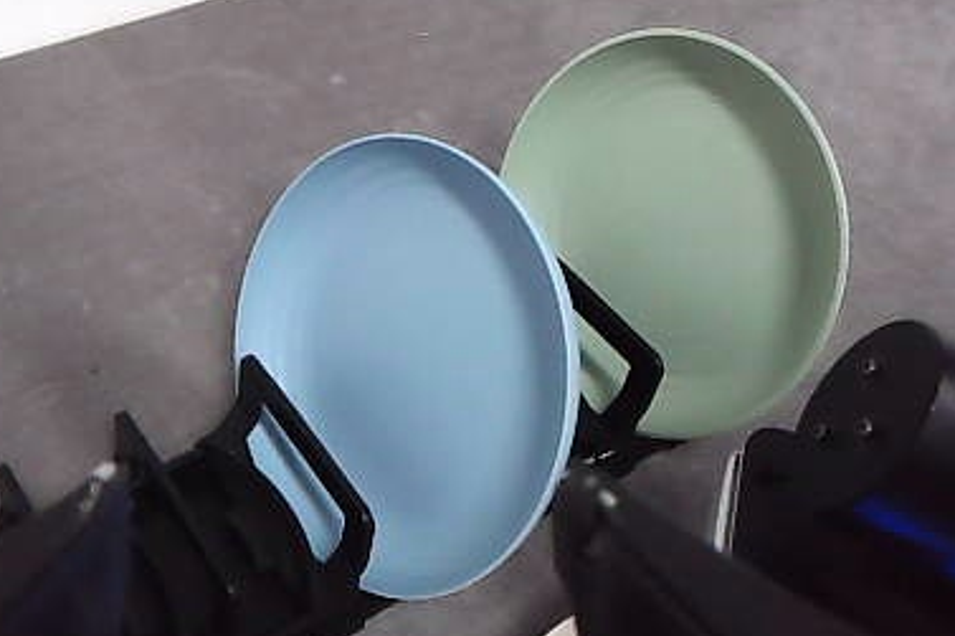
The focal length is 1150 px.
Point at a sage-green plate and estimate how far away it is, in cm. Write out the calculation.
Pixel: (695, 219)
Edge pixels: (604, 43), (787, 388)
Apparent span = √((787 − 604)² + (388 − 43)²) = 391 px
Actual span ≈ 19.8 cm
Depth = focal length × actual span ÷ apparent span = 1150 × 19.8 ÷ 391 = 58.2 cm
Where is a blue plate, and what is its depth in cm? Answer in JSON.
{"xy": [406, 361], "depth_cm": 53.2}
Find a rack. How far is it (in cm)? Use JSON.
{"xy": [198, 573], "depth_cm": 52.4}
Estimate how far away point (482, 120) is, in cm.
80.2
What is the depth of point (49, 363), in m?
0.631
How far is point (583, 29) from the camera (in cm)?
88.6
